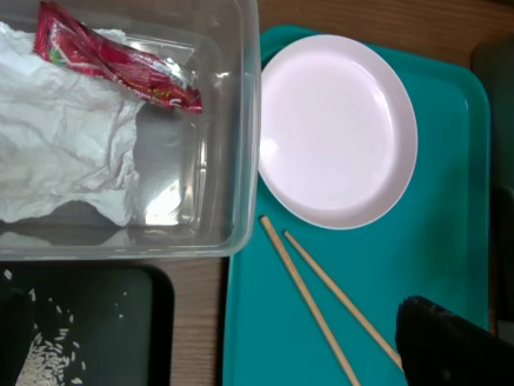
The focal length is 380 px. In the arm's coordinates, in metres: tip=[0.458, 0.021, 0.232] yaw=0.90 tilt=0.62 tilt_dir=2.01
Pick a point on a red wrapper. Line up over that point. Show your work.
Red wrapper: at (69, 45)
Going straight down, the gripper lands at: (135, 247)
Offset right in the image ≈ -0.051 m
Offset up in the image ≈ 0.146 m
Image right, in the arm's axes = (cos(yaw), sin(yaw)) = (cos(0.90), sin(0.90)) = (0.622, 0.783)
Image up, in the arm's axes = (-sin(yaw), cos(yaw)) = (-0.783, 0.622)
Move = offset right × image right + offset up × image up = -0.051 × (0.622, 0.783) + 0.146 × (-0.783, 0.622) = (-0.146, 0.051) m
New position = tip + move = (0.458, 0.021) + (-0.146, 0.051) = (0.312, 0.072) m
Distance to move = √((-0.146)² + 0.051²) = 0.155 m
Lined up to begin with (within 0.02 m)? 0.155 ≥ 0.02, so no
